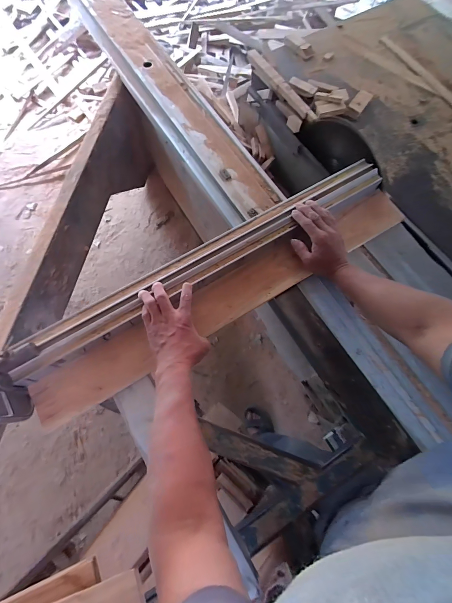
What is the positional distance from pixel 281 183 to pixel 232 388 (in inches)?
35.44

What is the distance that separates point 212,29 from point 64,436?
2.231 m

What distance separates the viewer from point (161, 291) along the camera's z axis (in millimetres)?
548

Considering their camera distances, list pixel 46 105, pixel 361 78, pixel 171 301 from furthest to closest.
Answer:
pixel 46 105 > pixel 361 78 > pixel 171 301

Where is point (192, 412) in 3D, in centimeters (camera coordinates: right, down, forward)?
(-4.8, 16.2, 43.7)

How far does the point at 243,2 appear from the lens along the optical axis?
177.8 centimetres

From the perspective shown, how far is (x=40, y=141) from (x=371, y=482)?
2309mm

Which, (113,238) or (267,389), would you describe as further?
(113,238)

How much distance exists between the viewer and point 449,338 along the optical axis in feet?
1.186

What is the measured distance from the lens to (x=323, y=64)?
0.867 m

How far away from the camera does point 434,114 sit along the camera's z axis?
0.779 metres

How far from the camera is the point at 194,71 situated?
1.741m

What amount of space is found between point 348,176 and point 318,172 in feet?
0.419

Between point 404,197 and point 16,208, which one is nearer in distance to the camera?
point 404,197

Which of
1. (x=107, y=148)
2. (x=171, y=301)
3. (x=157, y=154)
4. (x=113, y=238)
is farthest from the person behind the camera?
(x=113, y=238)

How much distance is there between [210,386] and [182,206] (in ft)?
3.069

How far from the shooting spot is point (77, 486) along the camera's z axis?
1.257 m

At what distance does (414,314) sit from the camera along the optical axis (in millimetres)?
400

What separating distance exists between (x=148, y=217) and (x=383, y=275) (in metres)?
1.365

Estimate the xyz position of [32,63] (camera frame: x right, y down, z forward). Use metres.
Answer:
(-1.286, -1.576, 1.981)

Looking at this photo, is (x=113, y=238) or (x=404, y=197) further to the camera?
(x=113, y=238)

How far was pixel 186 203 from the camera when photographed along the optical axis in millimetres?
1546

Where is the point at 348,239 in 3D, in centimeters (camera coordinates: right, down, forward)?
(27.9, -14.2, 68.1)
